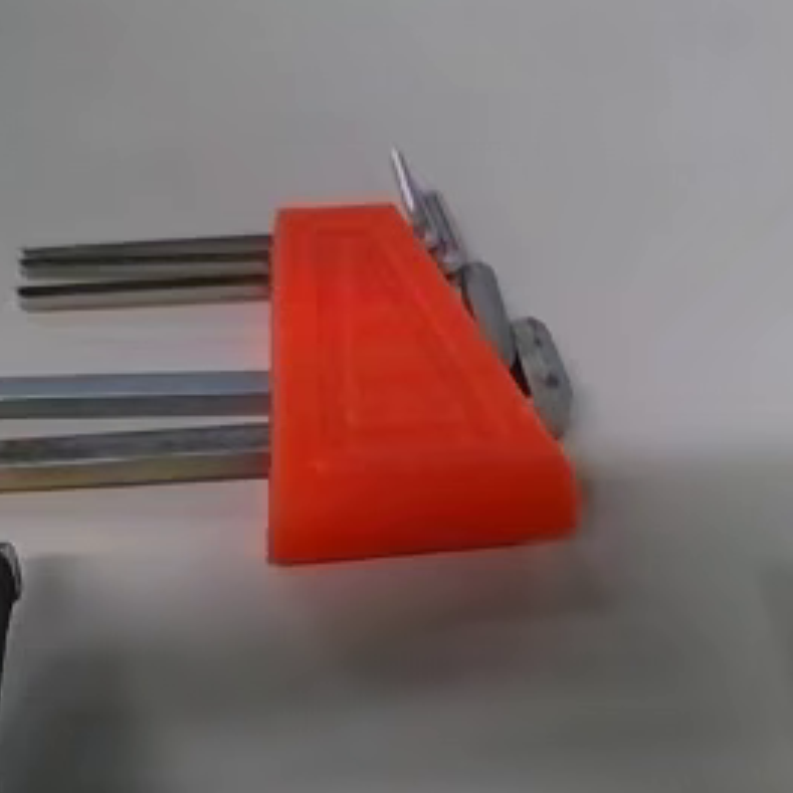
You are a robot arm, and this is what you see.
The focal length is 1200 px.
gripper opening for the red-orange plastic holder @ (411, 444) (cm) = 2.3
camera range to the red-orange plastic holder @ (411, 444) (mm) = 108
